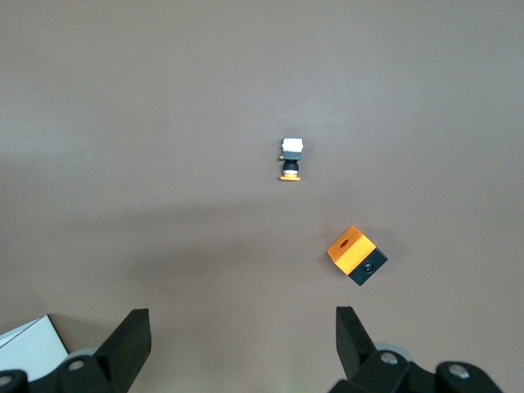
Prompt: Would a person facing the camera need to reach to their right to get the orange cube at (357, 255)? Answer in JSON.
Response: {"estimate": "no"}

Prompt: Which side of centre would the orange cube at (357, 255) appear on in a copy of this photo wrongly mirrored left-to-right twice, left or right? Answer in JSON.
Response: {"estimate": "right"}

